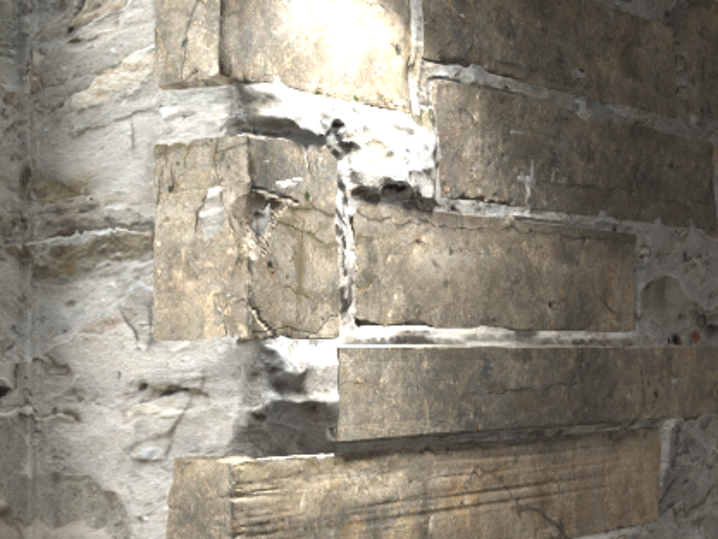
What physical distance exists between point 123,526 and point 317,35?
67 centimetres

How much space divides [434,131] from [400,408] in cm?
40

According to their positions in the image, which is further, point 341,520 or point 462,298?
point 462,298

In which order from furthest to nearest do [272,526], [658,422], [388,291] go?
[658,422] > [388,291] > [272,526]

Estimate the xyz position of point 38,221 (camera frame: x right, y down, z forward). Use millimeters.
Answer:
(-423, -63, 2092)

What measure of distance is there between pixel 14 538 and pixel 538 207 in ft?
2.95

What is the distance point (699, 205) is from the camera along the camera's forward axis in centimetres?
272

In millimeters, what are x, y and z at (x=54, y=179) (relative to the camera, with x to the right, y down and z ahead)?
(-400, -117, 2082)

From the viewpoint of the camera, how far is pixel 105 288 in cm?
200

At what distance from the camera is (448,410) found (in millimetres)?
2135

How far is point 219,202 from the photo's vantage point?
6.25ft

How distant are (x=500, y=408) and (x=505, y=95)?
1.54 feet

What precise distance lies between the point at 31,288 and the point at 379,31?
22.6 inches

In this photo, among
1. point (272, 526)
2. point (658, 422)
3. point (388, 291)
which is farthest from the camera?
point (658, 422)

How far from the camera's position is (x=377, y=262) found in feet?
6.73

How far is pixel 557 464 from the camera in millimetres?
2350

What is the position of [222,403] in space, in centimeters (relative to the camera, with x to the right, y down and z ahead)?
(-16, 16, 189)

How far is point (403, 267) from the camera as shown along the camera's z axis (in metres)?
2.09

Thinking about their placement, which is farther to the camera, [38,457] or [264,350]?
[38,457]

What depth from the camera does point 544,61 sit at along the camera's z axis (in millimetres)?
2367

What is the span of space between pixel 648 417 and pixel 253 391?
0.92 meters

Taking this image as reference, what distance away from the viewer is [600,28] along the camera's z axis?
2493 mm

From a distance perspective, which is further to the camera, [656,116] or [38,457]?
[656,116]
